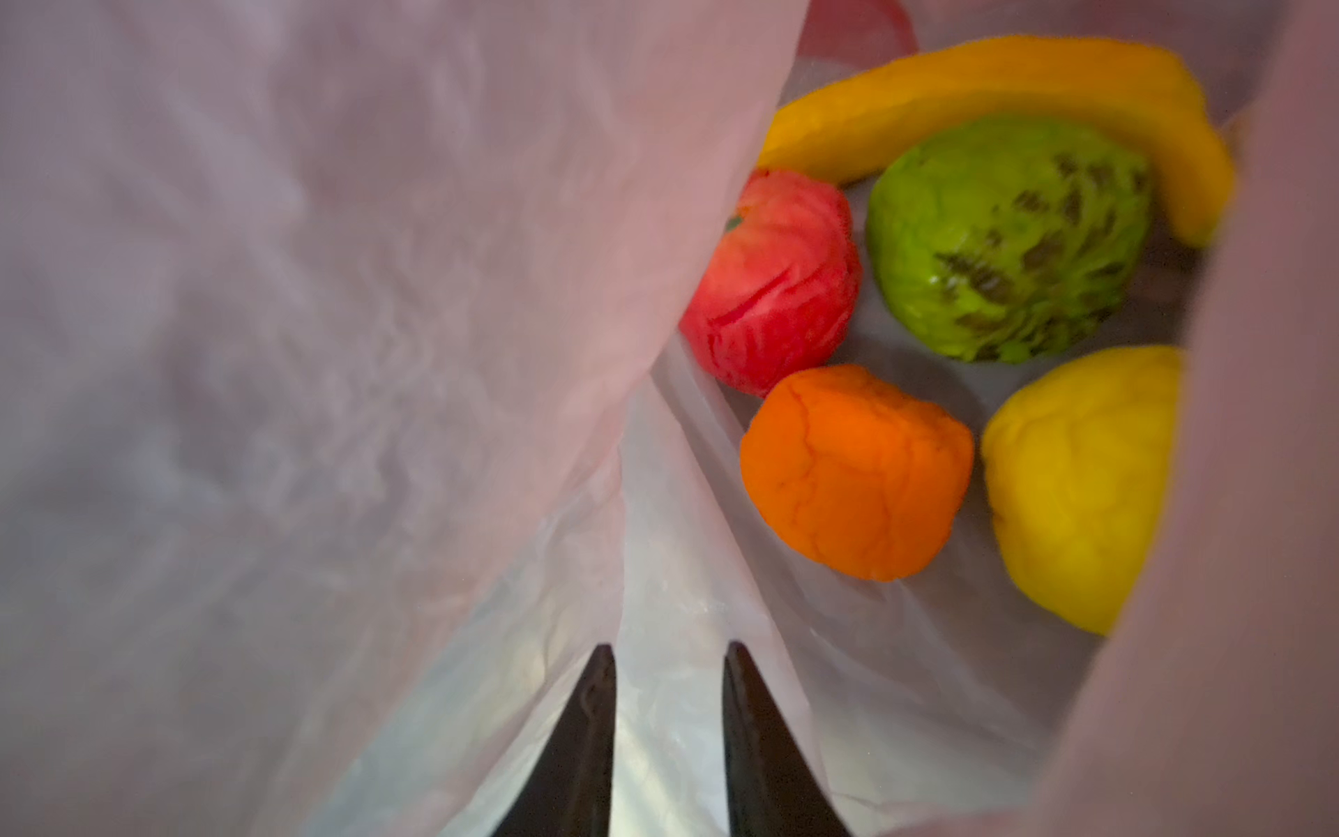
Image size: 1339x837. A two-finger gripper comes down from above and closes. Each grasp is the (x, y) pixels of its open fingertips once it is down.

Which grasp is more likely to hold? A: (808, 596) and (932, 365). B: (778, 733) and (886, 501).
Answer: A

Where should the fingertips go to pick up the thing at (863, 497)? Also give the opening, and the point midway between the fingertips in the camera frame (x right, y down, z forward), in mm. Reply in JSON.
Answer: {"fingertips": [[764, 553], [960, 384]], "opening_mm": 80, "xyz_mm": [64, 20, 153]}

